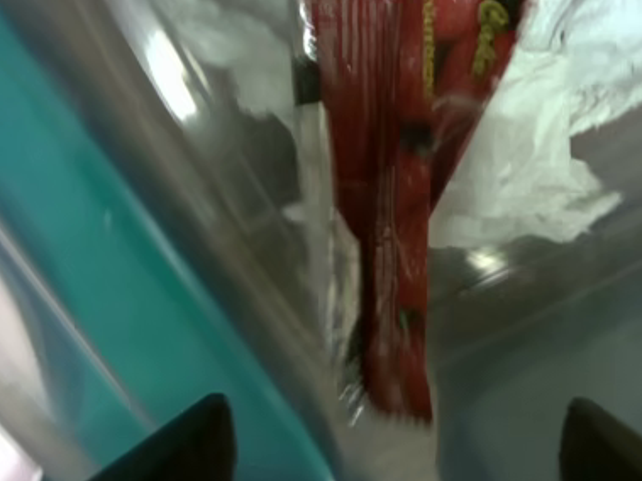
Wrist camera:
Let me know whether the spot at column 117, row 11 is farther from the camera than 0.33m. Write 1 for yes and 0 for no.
0
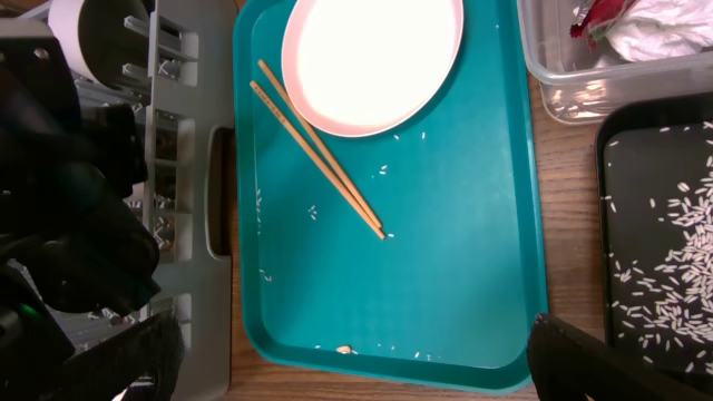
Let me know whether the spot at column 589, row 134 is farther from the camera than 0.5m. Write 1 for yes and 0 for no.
0
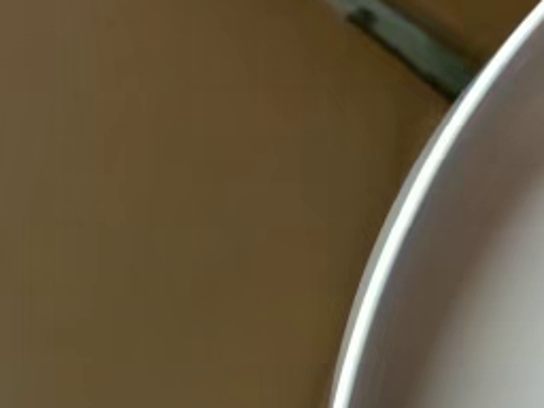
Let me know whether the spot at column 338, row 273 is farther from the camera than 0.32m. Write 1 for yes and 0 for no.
1
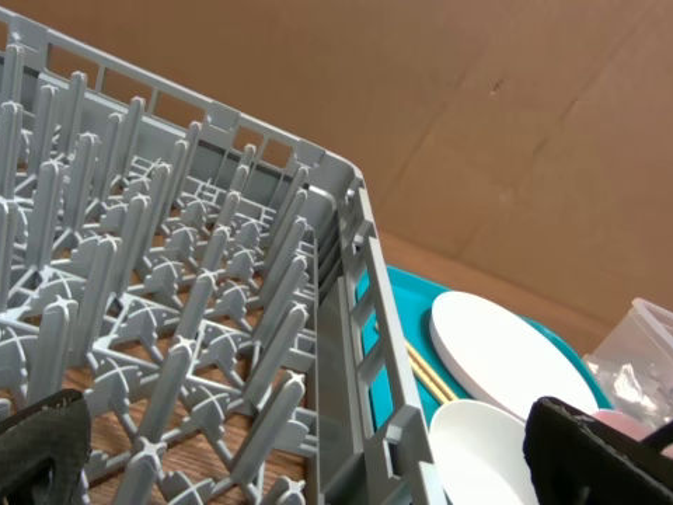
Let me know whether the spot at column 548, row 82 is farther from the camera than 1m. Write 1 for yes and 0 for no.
0
